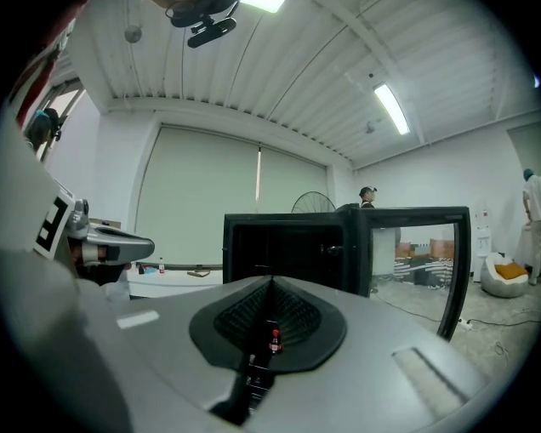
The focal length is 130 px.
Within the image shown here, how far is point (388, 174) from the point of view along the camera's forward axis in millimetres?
2356

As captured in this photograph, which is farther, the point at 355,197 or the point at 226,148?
the point at 355,197

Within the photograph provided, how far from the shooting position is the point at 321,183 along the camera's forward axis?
2.85 metres

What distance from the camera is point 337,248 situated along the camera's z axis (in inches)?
12.53

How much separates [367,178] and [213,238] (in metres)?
3.83

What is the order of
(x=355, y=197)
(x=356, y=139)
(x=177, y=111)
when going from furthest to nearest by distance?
(x=355, y=197) → (x=356, y=139) → (x=177, y=111)

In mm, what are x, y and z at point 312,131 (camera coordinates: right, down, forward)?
(841, -1708, 2215)

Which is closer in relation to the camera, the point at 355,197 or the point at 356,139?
the point at 356,139

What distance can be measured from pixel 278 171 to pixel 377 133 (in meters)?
2.27

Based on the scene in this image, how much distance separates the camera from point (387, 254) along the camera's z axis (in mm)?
230

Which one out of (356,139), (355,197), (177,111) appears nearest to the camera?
(177,111)

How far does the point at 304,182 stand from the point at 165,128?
273.1 cm

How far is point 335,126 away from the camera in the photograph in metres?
1.99

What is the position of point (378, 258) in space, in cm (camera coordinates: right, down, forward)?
(24.2, 9.5, 23.1)

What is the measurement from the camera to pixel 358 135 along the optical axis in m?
2.10

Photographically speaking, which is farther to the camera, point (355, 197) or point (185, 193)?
point (355, 197)

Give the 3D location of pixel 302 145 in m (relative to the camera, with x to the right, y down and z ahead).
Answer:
(0.643, -1.430, 2.350)

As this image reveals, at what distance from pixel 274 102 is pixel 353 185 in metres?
2.87

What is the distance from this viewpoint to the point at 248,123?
1822 millimetres

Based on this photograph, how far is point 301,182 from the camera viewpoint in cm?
257.7

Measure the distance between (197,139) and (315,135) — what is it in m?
2.25

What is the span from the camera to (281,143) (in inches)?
88.44

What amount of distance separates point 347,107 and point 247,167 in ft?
6.47
